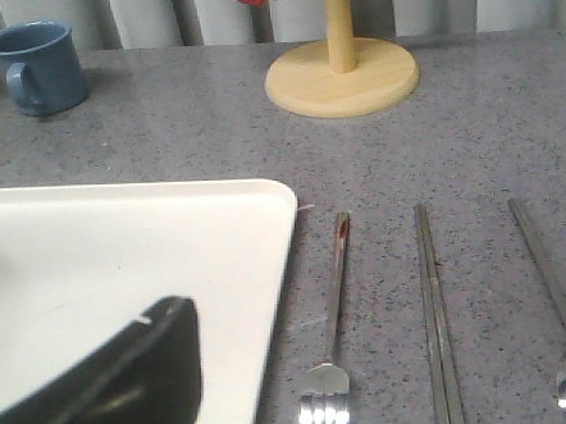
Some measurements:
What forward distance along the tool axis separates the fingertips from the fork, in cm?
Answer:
17.3 centimetres
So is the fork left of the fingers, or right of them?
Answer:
left
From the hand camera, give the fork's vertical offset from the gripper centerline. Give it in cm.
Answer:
15.5 centimetres down
